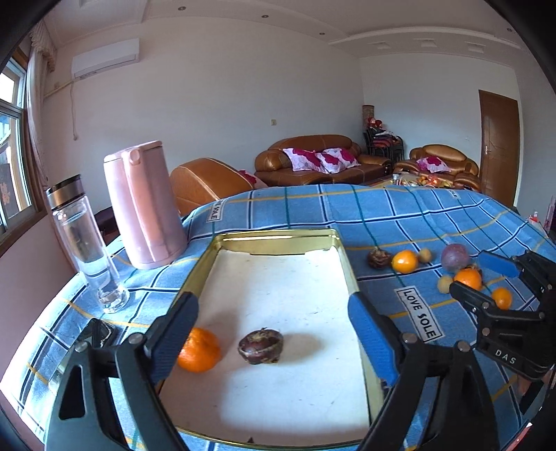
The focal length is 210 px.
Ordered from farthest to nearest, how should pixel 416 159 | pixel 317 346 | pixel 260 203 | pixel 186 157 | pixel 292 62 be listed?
pixel 416 159, pixel 292 62, pixel 186 157, pixel 260 203, pixel 317 346

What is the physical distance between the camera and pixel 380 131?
3.273 m

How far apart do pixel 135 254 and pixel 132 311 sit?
0.134m

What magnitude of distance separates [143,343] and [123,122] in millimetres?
2520

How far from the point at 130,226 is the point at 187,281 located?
184mm

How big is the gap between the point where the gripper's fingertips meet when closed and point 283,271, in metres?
0.183

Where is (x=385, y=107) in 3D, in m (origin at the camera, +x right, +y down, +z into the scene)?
(2.312, -2.654, 3.270)

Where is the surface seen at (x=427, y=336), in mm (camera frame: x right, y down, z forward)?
(177, 113, 174)

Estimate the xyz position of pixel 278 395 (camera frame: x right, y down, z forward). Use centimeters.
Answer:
(0.6, 14.0, 15.0)

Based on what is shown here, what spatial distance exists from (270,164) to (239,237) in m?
2.334

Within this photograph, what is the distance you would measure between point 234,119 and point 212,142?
42.5cm

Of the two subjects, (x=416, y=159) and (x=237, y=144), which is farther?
(x=416, y=159)

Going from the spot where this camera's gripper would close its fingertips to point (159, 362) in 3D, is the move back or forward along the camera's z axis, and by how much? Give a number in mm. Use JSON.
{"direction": "back", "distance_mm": 65}

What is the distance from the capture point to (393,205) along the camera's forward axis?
0.411m

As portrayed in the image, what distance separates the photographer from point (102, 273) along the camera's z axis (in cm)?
24.5

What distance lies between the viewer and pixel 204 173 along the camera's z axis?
1274mm

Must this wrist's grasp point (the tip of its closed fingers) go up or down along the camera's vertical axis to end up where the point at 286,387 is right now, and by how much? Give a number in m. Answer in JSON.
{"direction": "down", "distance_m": 0.101}

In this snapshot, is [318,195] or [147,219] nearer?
[147,219]

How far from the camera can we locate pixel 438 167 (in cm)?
236.2

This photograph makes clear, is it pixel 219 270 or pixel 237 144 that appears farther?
pixel 237 144

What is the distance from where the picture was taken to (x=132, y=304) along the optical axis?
10.76 inches

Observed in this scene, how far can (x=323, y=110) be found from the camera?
305.9cm

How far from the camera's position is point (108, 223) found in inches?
55.72

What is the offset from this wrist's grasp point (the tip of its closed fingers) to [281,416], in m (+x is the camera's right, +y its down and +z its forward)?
(0.008, 0.115, 0.001)

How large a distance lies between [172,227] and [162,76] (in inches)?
95.20

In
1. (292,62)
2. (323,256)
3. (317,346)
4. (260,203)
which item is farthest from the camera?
(292,62)

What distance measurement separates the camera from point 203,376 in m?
0.170
